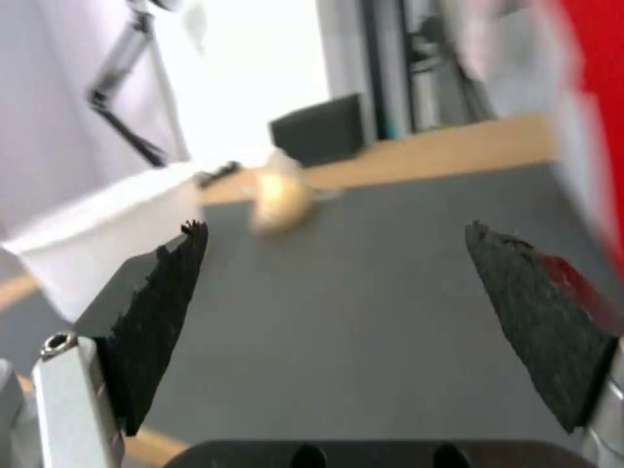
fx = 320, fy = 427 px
please estimate depth for pixel (550, 179)
[millimeters]
Answer: 401 mm
From where this photo was taken, how far away is pixel (519, 184) in millimeters?
Answer: 411 mm
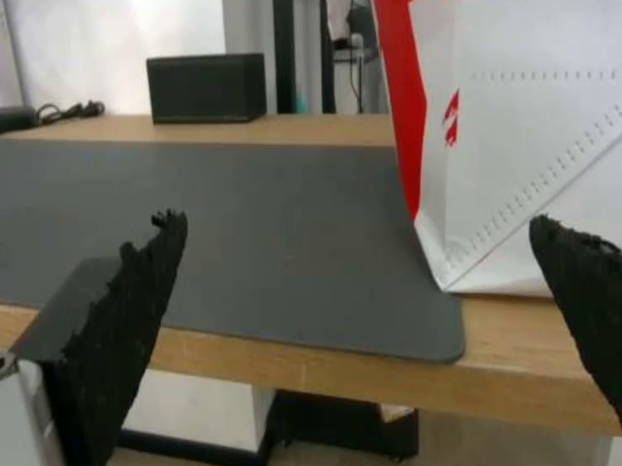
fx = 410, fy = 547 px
please estimate depth for pixel (444, 127)
[millimeters]
Answer: 228 mm
From where this photo was taken, how far away is pixel (609, 147) in millimeters?
Answer: 204 mm
